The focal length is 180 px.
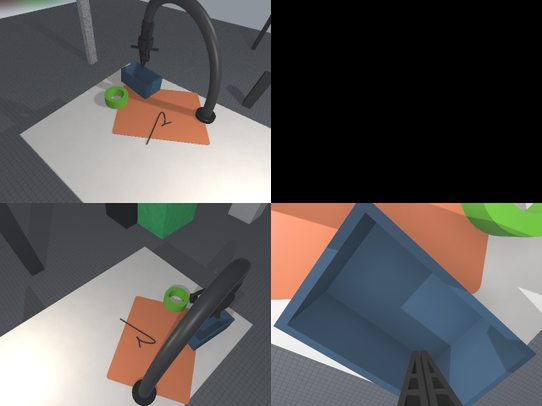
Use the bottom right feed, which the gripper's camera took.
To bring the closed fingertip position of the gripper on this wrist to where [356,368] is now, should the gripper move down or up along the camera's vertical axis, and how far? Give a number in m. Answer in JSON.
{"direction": "down", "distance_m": 0.019}

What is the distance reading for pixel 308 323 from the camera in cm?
15.4

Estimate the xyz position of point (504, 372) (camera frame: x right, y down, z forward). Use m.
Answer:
(0.095, 0.066, 0.170)

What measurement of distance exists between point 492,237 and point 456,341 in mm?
145

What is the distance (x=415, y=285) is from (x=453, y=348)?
0.350 ft

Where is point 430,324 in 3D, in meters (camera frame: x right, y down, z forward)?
(0.033, 0.028, 0.242)

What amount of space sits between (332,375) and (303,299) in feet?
4.27

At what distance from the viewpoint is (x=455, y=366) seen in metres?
0.23

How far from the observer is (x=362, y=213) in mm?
112

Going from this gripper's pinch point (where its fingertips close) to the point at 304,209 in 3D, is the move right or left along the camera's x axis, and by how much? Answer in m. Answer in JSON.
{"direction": "left", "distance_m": 0.116}

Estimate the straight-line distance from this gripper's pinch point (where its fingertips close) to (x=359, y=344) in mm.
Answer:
84

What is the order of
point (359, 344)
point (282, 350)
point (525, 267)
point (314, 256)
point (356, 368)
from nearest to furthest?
point (356, 368) < point (359, 344) < point (314, 256) < point (525, 267) < point (282, 350)

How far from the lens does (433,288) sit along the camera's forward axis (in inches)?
8.79

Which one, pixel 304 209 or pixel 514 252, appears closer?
pixel 304 209

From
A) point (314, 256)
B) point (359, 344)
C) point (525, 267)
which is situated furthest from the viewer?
point (525, 267)

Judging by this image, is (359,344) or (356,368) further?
(359,344)

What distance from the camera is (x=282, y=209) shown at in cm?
18.4

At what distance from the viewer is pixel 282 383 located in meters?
1.24

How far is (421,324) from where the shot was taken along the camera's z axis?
24.1cm

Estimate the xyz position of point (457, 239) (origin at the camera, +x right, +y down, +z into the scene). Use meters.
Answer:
(0.059, -0.076, 0.206)

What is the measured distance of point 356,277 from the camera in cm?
21.2

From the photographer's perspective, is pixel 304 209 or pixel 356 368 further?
pixel 304 209

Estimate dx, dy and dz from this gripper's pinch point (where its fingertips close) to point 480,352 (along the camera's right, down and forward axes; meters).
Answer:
(0.078, 0.019, 0.087)

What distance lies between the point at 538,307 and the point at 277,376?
152.4cm

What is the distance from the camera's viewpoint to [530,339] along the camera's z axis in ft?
0.88

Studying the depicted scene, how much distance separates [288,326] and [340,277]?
0.09 m

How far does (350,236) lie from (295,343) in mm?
196
